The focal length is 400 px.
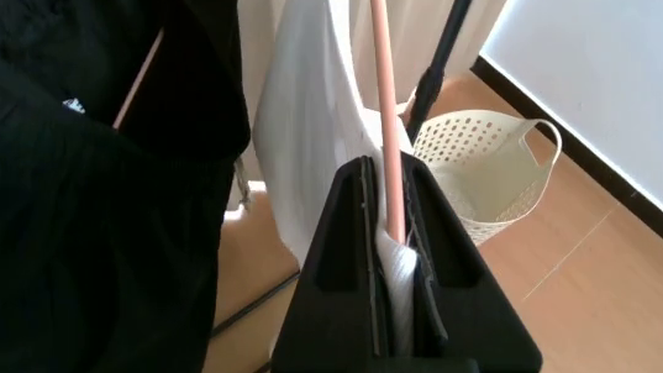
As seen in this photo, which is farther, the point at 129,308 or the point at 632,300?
the point at 632,300

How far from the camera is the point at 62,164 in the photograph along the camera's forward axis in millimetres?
206

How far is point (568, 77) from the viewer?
1.274m

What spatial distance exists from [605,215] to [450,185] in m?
0.557

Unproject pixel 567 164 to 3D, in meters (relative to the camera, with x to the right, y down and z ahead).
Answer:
(0.877, -0.081, 1.421)

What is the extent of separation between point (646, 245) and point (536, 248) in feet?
1.271

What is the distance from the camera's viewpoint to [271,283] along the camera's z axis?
1.196 meters

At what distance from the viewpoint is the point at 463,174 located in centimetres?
132.3

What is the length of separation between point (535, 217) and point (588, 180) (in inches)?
11.11

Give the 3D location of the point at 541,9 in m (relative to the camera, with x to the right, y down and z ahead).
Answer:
(0.676, -0.571, 1.228)

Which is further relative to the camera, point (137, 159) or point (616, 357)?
point (616, 357)

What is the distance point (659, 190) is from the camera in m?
1.196

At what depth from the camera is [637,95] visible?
112.0 cm

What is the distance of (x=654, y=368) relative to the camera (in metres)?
1.068

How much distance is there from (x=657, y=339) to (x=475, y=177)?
0.710m

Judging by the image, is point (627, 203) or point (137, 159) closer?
point (137, 159)

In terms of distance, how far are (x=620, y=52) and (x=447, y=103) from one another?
575 mm

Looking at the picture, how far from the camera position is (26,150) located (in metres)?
0.192

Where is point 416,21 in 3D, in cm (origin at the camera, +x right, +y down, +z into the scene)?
(23.9, -46.2, 109.2)

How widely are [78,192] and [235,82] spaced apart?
0.493ft

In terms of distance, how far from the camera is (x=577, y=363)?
107.7cm
